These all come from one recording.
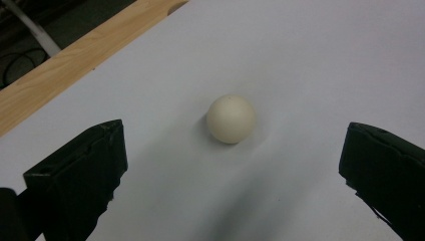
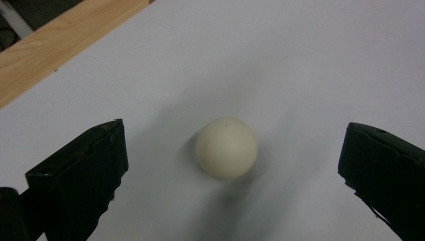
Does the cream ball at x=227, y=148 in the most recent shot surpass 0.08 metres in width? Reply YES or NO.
NO
